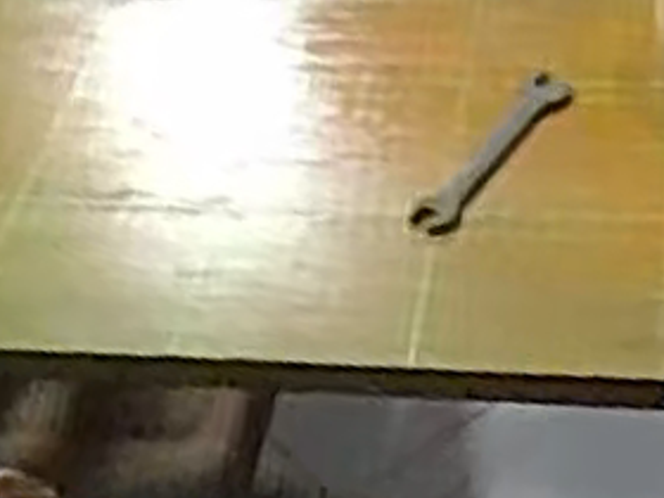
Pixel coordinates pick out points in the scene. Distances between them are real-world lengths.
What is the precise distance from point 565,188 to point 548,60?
0.10 meters

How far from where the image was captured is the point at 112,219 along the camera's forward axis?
778mm

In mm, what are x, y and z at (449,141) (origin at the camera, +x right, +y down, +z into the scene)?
(57, -52, 800)

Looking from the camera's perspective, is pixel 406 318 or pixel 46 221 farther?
pixel 46 221

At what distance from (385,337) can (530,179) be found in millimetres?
118

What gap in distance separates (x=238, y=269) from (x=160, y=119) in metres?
0.13

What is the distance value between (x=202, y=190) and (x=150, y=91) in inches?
3.88

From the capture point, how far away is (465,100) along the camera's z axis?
826 millimetres

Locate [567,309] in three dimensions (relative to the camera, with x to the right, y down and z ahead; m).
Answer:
(0.098, 0.025, 0.694)

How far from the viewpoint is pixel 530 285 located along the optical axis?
2.320ft

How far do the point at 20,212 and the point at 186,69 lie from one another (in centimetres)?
12.6

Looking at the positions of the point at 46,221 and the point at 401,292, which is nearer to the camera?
the point at 401,292

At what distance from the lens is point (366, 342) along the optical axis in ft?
2.27

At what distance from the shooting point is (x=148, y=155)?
2.666ft

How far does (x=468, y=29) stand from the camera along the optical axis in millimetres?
862

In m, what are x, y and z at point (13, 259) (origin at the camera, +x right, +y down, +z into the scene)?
(-0.148, 0.005, 0.772)

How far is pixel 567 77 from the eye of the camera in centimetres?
81.7

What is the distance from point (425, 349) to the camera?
685 millimetres

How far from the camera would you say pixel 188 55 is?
34.75 inches

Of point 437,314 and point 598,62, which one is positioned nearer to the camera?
point 437,314

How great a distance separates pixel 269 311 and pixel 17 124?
0.22m
